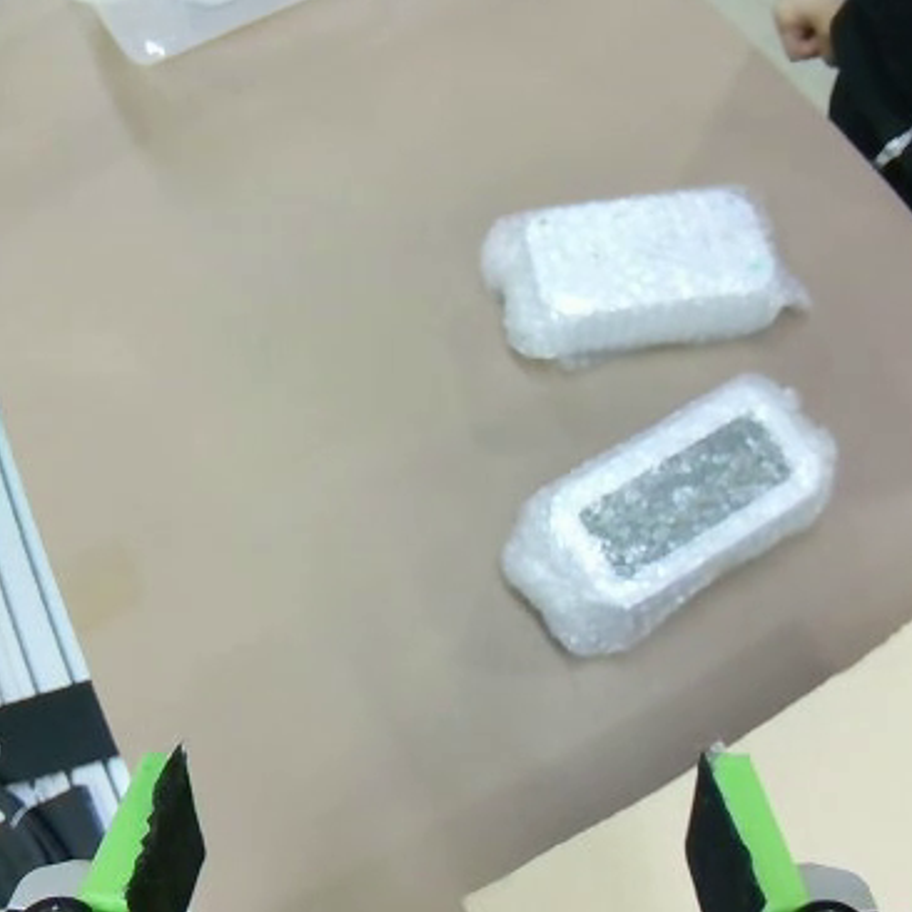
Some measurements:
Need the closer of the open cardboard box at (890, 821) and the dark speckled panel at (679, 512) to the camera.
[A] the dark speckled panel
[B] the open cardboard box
[B] the open cardboard box
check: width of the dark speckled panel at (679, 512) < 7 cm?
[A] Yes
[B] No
[A] Yes
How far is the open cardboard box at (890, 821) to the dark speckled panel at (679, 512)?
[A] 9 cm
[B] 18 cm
[B] 18 cm
